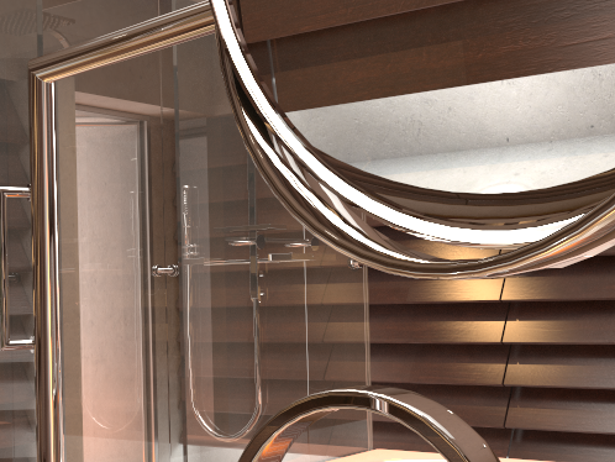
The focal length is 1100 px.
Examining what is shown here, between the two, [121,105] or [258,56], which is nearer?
[258,56]

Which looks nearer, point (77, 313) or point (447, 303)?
point (77, 313)

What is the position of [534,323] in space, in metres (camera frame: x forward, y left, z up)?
(4.89, -1.01, -0.41)

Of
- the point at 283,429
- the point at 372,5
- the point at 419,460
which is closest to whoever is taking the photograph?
the point at 372,5

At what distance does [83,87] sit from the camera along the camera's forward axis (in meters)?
3.79

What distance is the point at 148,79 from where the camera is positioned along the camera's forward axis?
4065 mm

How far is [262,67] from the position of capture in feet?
1.12

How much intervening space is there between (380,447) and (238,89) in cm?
509

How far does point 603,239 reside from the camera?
0.87 feet

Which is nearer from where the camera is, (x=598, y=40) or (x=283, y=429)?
(x=598, y=40)

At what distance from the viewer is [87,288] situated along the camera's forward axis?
3.75 m

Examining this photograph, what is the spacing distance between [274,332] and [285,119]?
282 cm

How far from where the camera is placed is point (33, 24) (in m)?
2.64

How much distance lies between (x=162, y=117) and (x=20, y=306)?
1483mm

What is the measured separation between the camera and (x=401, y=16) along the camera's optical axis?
0.31 metres

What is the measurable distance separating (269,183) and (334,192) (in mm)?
21

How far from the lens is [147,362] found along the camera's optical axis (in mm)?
3968

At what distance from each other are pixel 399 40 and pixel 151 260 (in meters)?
3.76

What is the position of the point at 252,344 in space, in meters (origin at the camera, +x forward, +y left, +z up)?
(3.06, 0.15, -0.32)

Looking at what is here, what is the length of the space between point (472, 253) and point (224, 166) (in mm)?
2279

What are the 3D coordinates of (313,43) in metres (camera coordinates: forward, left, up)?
(0.33, 0.00, 0.06)

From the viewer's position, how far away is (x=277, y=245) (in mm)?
3178

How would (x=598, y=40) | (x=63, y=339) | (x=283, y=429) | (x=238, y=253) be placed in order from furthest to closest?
(x=63, y=339) → (x=238, y=253) → (x=283, y=429) → (x=598, y=40)
